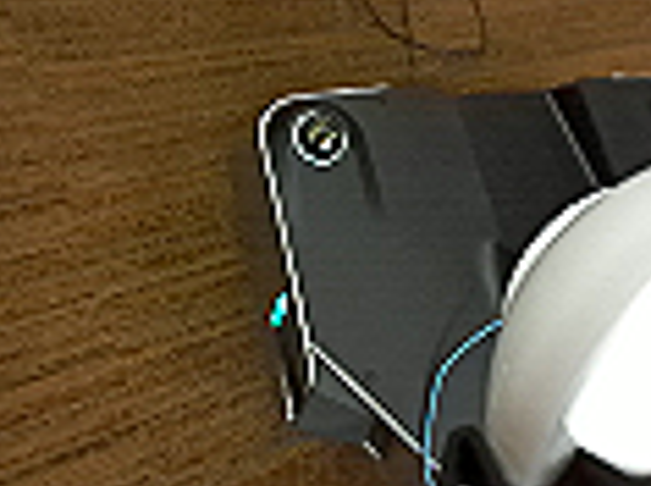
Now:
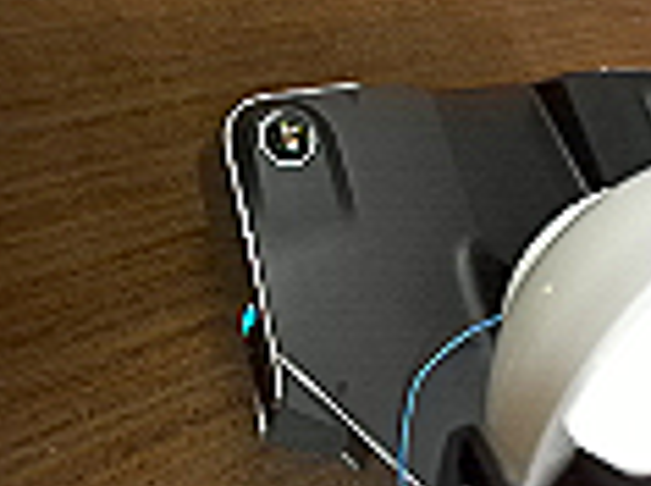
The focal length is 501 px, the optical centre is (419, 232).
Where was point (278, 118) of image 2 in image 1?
[311, 119]
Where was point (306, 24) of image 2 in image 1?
[325, 26]
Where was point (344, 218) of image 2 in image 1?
[372, 212]
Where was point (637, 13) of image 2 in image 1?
[645, 21]
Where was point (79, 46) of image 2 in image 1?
[107, 45]
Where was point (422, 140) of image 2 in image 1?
[445, 141]
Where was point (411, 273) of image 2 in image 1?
[435, 268]
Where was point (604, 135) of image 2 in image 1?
[617, 139]
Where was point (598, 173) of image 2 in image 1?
[612, 176]
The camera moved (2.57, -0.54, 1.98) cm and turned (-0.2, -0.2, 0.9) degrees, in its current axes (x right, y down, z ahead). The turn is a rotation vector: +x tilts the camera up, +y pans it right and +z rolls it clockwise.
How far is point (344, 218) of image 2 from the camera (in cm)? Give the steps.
In image 1: (372, 212)
Lens distortion: small
Corrected for the turn = (372, 212) rotated by (0.2, 0.2, -0.9) degrees = (373, 211)
Shift in x = 373 - 344 = 29 px
Pixels from centre = 373 - 419 = -46 px
Depth = (focal length * move right - pixels from centre * move ahead) / shift = (501 * 2.57 - (-46) * 1.98) / 29 = (1287.57 - (-91.08)) / 29 = 1378.65 / 29 = 47.5 cm
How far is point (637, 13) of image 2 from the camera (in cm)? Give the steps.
In image 1: (645, 21)
Lens distortion: small
Corrected for the turn = (645, 21) rotated by (0.2, 0.2, -0.9) degrees = (644, 15)
Shift in x = 644 - 637 = 7 px, too small to triangulate
Estimated depth ~ 113.0 cm
